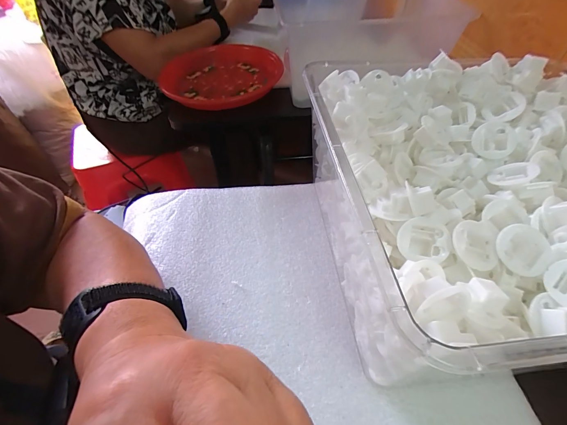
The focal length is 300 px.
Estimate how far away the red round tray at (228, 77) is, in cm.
60.6
